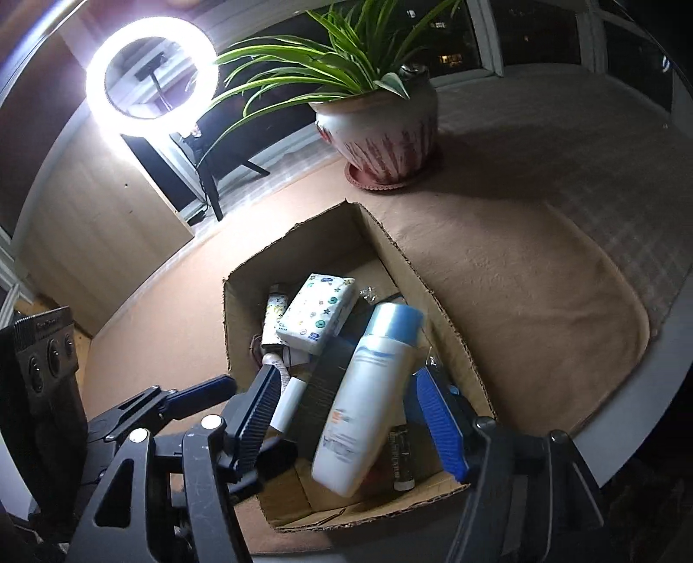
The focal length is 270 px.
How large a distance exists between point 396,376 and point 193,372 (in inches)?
11.25

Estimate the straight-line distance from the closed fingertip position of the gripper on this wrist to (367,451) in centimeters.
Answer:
7.0

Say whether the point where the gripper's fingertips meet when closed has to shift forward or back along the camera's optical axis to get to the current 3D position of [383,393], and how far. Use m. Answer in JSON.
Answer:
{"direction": "forward", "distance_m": 0.043}

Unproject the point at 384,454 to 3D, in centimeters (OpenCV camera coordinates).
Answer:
(2.9, 12.3, 18.7)

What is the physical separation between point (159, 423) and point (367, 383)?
0.145 m

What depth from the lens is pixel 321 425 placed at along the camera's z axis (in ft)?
0.633

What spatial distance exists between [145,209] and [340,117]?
47.2cm

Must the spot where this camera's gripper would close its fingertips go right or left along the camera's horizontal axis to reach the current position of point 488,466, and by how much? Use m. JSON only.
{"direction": "right", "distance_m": 0.036}

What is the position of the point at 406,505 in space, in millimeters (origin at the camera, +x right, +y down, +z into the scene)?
(34, 121, 120)

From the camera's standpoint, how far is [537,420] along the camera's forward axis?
6.24 inches

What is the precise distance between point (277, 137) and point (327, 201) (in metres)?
0.339

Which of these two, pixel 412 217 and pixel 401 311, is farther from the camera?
pixel 412 217

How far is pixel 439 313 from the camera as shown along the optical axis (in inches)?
6.72

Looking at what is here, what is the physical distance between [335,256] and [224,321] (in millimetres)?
141

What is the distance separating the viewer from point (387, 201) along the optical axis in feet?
1.104

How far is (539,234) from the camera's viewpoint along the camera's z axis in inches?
9.20

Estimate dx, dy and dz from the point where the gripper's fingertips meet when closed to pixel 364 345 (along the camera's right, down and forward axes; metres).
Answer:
(0.011, -0.004, 0.062)

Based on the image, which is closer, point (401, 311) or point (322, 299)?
point (401, 311)

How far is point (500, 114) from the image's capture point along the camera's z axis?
36.9 centimetres

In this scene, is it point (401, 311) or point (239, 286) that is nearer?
point (401, 311)

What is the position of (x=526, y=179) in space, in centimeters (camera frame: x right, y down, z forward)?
(24.0, -16.2, 27.4)

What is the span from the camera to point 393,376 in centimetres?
17.7

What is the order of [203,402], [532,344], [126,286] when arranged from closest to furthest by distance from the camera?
[203,402], [532,344], [126,286]

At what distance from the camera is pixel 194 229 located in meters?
0.542

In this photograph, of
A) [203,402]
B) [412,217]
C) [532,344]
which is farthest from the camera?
[412,217]

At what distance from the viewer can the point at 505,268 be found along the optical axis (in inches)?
9.16

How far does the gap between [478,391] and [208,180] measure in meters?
0.563
